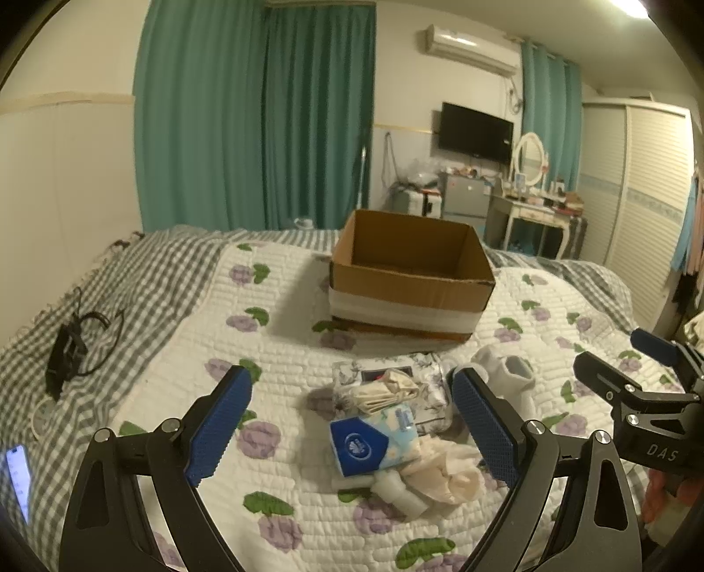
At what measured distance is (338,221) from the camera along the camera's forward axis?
2354 mm

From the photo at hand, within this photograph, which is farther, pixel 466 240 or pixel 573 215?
pixel 573 215

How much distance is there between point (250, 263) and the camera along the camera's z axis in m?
0.461

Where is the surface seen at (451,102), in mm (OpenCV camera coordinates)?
(863, -1641, 1754)

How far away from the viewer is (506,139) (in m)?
1.836

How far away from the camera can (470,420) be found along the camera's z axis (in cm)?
9.0

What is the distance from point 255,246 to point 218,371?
27.4cm

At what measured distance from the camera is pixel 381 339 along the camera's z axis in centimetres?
39.1

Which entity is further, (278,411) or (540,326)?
(540,326)

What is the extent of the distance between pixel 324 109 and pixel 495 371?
2316 mm

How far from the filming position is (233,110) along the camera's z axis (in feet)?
4.234

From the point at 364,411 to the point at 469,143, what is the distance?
2.407 meters

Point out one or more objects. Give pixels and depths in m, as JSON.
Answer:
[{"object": "cardboard box", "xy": [408, 281], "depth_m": 0.321}, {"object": "tissue pack", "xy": [374, 440], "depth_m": 0.206}]

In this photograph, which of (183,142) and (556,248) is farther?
(556,248)

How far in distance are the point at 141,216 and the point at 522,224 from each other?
9.137 feet

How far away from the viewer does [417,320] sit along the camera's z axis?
0.358m

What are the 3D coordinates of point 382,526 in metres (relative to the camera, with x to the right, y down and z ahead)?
(0.028, 0.197, 0.170)

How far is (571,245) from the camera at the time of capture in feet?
6.270
